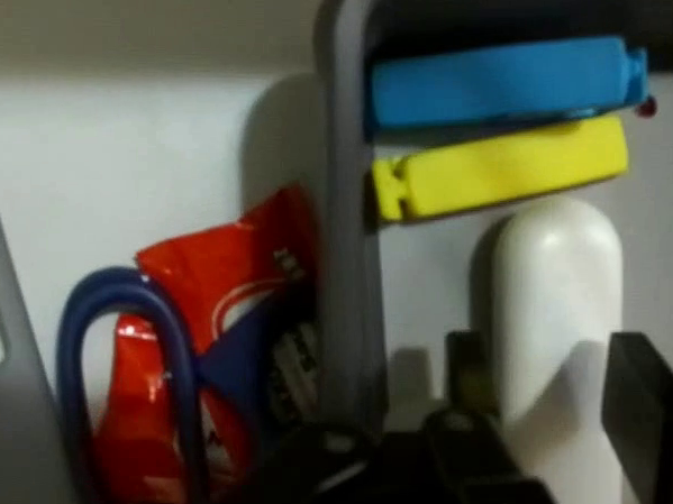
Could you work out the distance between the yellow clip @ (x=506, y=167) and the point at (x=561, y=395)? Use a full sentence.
The distance from the yellow clip @ (x=506, y=167) to the point at (x=561, y=395) is 5.2 cm.

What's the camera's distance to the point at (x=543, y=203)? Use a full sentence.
As far as I can tell, the point at (x=543, y=203) is 18.7 cm from the camera.

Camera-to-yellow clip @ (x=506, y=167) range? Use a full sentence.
In this image, the depth of the yellow clip @ (x=506, y=167) is roughly 18.2 cm.

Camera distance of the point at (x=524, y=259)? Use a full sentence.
The camera is separated from the point at (x=524, y=259) by 18.0 cm.

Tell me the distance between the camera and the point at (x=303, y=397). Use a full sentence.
Seen from the camera, the point at (x=303, y=397) lies at a depth of 19.1 cm.

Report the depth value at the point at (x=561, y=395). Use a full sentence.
Looking through the camera, the point at (x=561, y=395) is about 18.0 cm away.

